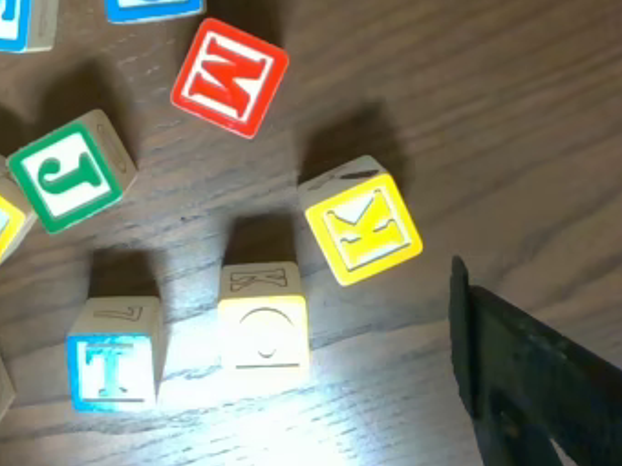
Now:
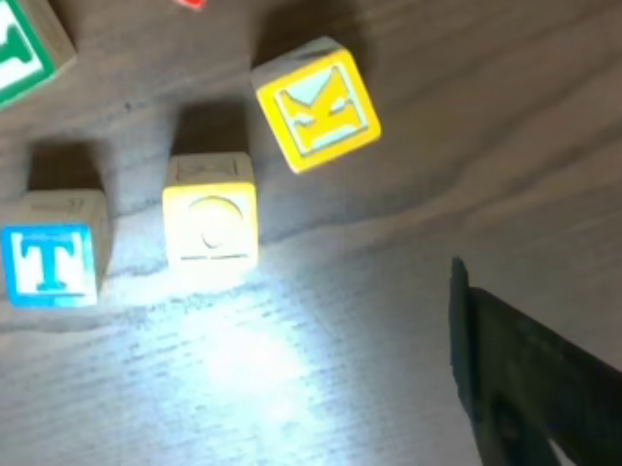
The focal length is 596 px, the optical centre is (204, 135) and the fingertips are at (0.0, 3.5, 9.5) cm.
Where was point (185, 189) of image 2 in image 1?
[239, 300]
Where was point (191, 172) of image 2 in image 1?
[243, 283]
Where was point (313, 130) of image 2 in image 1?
[359, 247]
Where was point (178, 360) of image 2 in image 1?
[230, 464]
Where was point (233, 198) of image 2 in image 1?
[284, 309]
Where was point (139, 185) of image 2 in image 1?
[193, 291]
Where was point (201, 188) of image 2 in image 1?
[254, 300]
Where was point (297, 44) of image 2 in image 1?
[340, 162]
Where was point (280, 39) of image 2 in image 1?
[324, 156]
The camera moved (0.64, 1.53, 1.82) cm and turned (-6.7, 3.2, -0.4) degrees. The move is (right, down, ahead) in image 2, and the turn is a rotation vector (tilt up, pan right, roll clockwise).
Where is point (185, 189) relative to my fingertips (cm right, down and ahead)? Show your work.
Match in image 1: (239, 300)
Lens distortion: small
Without the rotation = (239, 300) rotated by (6.7, -3.2, 0.4) degrees = (204, 227)
Parallax in y = 227 - 189 = 38 px
Pixels from centre = 227 - 135 = 92 px
Depth = (focal length * move down - pixels from centre * move ahead) / parallax = (596 * 1.53 - 92 * 1.82) / 38 = (911.88 - 167.44) / 38 = 744.44 / 38 = 19.6 cm
Right of the camera = (x - centre x) * depth / focal length = (185 - 204) * 19.6 / 596 = -0.6 cm
Down from the camera = (y - centre y) * depth / focal length = (189 - 135) * 19.6 / 596 = 1.8 cm
Offset = (right, down, depth) - fingertips = (-0.6, 1.8, 19.6) - (0.0, 3.5, 9.5) = (-0.6, -1.7, 10.1) cm
Between the fingers? no
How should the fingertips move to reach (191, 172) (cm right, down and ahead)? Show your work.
Match in image 1: (243, 283)
Lens distortion: small
Without the rotation = (243, 283) rotated by (6.7, -3.2, 0.4) degrees = (208, 211)
Parallax in y = 211 - 172 = 39 px
Pixels from centre = 211 - 135 = 76 px
Depth = (focal length * move down - pixels from centre * move ahead) / parallax = (596 * 1.53 - 76 * 1.82) / 39 = (911.88 - 138.32) / 39 = 773.56 / 39 = 19.8 cm
Right of the camera = (x - centre x) * depth / focal length = (191 - 204) * 19.8 / 596 = -0.4 cm
Down from the camera = (y - centre y) * depth / focal length = (172 - 135) * 19.8 / 596 = 1.2 cm
Offset = (right, down, depth) - fingertips = (-0.4, 1.2, 19.8) - (0.0, 3.5, 9.5) = (-0.4, -2.3, 10.3) cm
Between the fingers? no
